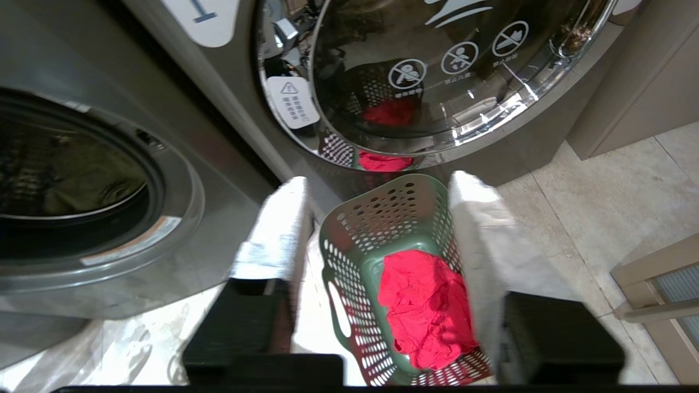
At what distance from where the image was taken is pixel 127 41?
0.370 m

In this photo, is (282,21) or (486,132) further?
(486,132)

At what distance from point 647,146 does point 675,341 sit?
507mm

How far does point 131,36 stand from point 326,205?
1.437ft

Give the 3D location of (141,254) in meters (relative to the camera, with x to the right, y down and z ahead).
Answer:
(-0.434, 0.114, 0.720)

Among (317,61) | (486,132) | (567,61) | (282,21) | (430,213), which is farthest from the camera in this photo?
(430,213)

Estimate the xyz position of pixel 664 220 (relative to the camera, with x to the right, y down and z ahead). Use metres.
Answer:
(0.769, 0.053, 0.855)

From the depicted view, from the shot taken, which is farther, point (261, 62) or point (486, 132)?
point (486, 132)

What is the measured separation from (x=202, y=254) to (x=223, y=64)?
1.757 ft

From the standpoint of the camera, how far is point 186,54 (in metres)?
0.350

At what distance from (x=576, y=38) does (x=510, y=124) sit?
15.3 centimetres

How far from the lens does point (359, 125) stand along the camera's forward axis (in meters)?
0.524

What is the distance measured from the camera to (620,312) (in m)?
0.798

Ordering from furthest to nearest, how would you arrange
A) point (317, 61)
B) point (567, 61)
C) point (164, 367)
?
point (164, 367) > point (567, 61) > point (317, 61)

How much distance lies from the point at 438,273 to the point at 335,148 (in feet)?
1.523

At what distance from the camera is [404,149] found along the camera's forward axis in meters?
0.591

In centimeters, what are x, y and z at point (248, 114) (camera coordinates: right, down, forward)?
(-12.8, -10.4, 43.5)

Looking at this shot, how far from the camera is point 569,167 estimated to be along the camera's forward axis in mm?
960

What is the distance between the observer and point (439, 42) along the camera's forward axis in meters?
0.424

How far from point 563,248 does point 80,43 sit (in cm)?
100.3

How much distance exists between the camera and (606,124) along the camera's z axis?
31.01 inches

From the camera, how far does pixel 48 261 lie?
0.697 metres

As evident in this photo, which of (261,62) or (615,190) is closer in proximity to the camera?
(261,62)
